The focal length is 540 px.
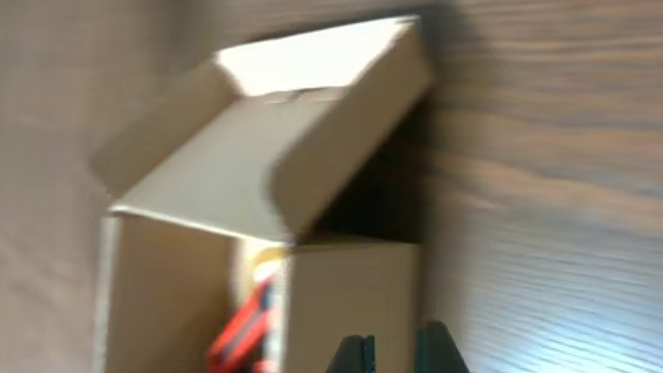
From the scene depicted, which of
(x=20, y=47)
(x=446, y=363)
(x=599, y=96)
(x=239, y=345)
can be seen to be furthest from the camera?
(x=20, y=47)

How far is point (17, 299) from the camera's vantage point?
85.2 centimetres

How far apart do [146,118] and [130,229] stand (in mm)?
80

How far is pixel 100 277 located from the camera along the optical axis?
63.4 centimetres

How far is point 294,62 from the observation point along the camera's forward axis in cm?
37.1

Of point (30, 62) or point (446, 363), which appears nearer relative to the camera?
point (446, 363)

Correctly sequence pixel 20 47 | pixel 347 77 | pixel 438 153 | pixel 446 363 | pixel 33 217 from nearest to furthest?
pixel 446 363
pixel 438 153
pixel 347 77
pixel 33 217
pixel 20 47

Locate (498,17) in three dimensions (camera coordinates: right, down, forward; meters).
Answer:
(0.089, -0.090, 0.277)

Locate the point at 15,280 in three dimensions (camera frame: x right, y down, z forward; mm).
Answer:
(-476, 143, 857)

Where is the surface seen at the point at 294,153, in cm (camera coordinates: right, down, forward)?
(-1.6, -1.5, 24.5)

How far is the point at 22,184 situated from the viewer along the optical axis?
0.856 m

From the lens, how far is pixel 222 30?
467 mm

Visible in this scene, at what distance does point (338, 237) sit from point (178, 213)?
9.1cm

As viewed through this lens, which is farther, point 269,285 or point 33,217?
point 33,217

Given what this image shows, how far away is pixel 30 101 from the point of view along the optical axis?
84.0 centimetres

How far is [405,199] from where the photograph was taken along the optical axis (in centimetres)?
31.9

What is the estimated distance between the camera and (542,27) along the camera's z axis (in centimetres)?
25.9

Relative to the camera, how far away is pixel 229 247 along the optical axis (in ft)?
1.403

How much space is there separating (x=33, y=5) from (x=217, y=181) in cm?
71.3

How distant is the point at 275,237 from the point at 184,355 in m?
0.215

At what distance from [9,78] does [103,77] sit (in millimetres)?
395

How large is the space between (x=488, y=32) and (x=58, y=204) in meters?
0.641
